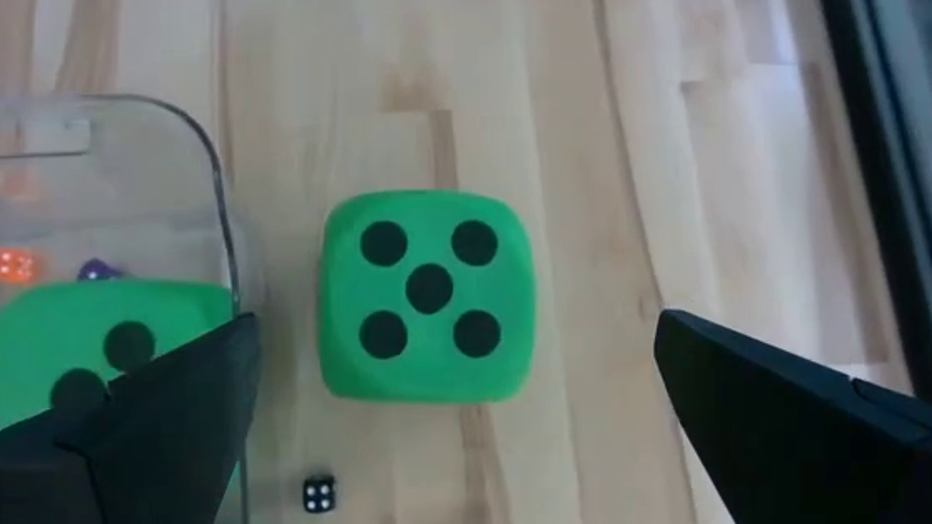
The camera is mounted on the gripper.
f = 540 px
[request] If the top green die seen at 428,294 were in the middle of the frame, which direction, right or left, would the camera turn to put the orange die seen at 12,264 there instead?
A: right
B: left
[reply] B: left
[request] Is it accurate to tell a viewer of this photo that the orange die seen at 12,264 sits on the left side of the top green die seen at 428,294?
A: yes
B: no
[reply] A: yes
